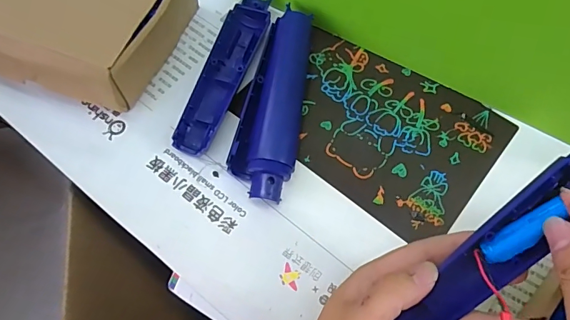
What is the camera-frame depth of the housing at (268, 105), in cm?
35.7
